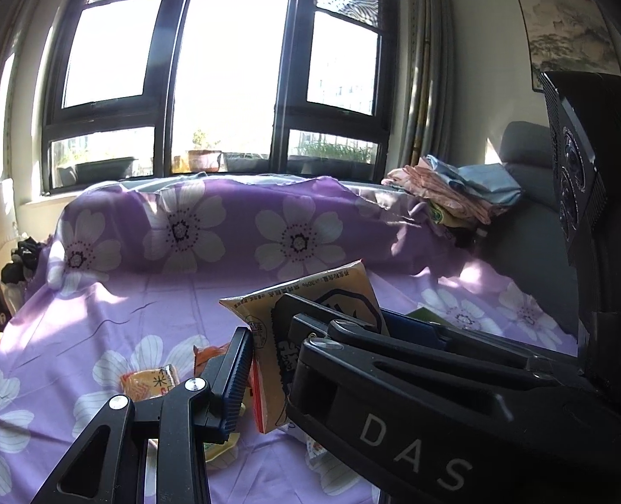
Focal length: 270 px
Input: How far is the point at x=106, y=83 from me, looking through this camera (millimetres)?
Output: 768 mm
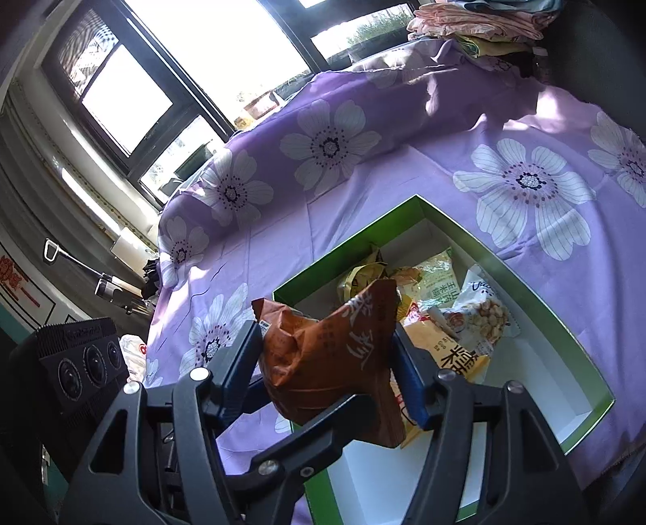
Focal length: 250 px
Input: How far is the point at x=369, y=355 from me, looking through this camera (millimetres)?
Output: 96 mm
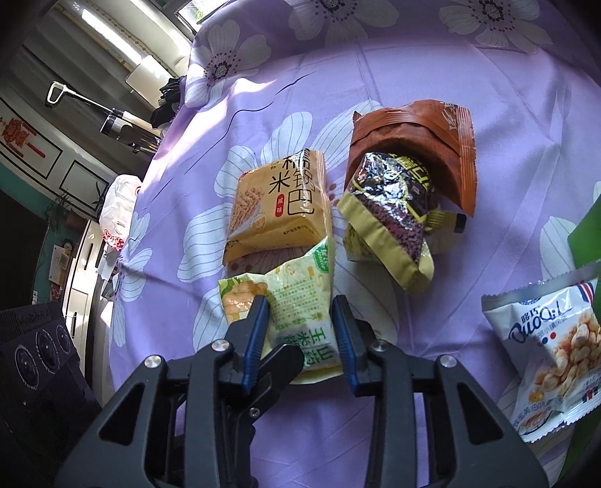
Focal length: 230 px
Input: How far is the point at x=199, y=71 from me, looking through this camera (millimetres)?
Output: 363 mm
